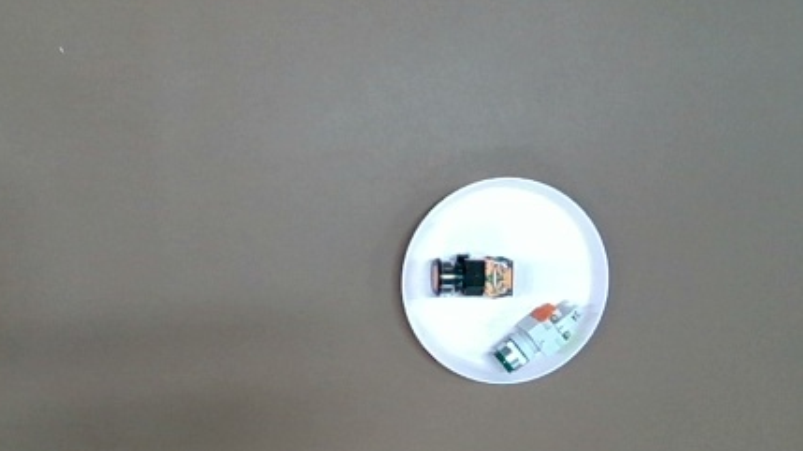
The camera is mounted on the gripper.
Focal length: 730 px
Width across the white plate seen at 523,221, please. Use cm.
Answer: 18 cm or so.
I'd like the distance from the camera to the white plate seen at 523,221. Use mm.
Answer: That's 649 mm.
